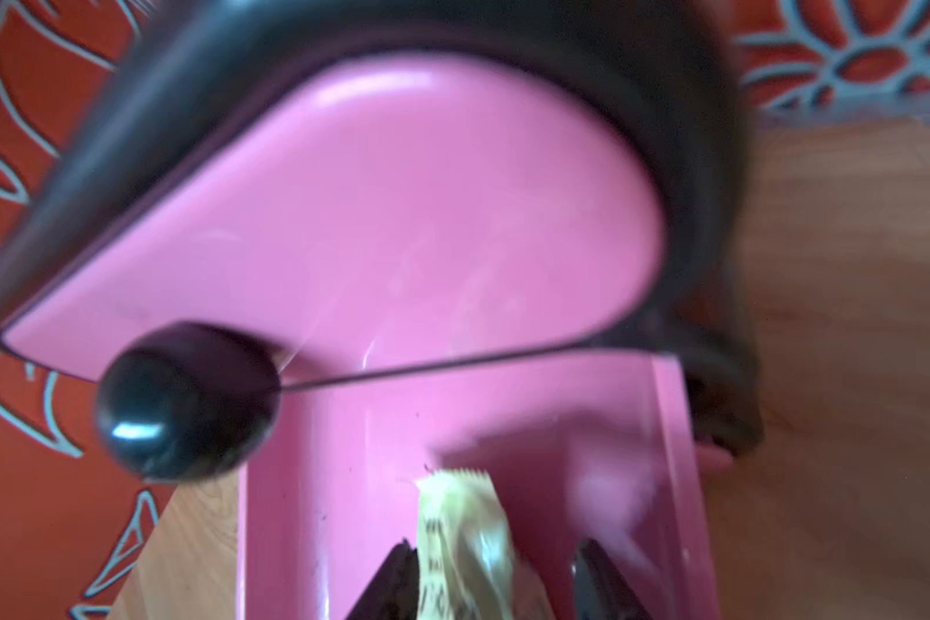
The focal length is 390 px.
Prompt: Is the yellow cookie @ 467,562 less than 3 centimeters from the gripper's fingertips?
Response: Yep.

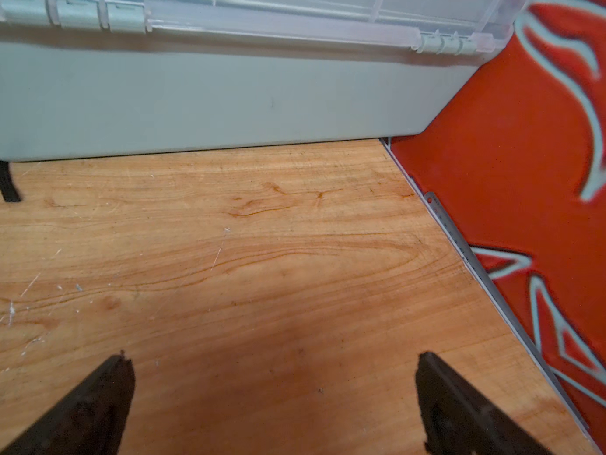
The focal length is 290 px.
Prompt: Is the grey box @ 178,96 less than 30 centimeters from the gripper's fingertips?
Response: Yep.

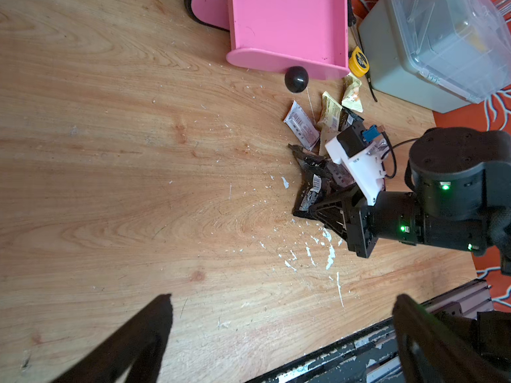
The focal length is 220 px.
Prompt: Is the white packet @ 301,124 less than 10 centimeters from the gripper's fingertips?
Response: Nope.

